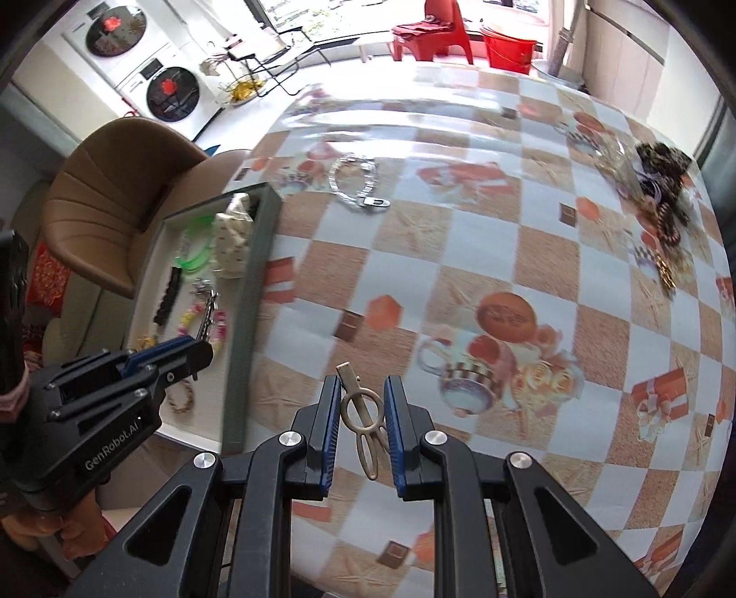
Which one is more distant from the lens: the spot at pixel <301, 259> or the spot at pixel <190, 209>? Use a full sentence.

Comparing how far the spot at pixel <301, 259> and the spot at pixel <190, 209> are from the camera, the farther is the spot at pixel <190, 209>.

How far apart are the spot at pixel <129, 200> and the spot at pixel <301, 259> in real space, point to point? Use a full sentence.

The straight-line distance between the spot at pixel <129, 200> and the spot at pixel <301, 259> is 85.8 cm.

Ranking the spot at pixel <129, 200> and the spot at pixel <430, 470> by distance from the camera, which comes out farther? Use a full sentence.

Of the two, the spot at pixel <129, 200> and the spot at pixel <430, 470>, the farther is the spot at pixel <129, 200>.

